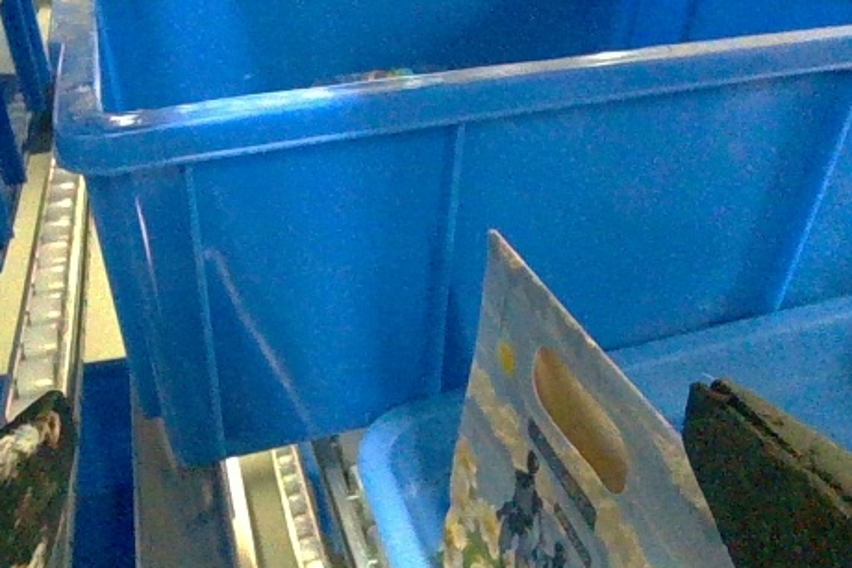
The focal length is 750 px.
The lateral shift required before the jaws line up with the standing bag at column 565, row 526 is 6 centimetres right.
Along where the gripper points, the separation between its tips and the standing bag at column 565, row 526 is 7 centimetres.
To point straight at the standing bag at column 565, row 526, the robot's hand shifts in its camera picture down.
